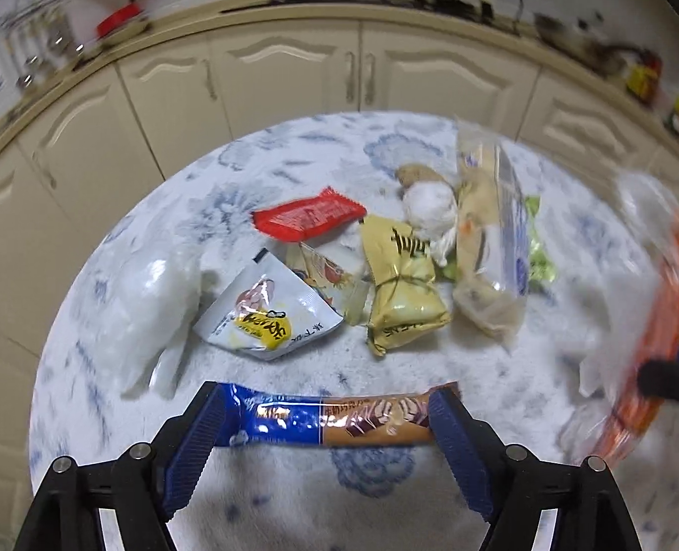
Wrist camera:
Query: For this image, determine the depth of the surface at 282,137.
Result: Maybe 25.4cm.
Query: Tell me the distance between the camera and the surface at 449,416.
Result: About 9.0cm from the camera.
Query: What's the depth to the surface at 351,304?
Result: It's roughly 15.1cm from the lens.
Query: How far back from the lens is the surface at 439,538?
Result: 9.3cm or so.
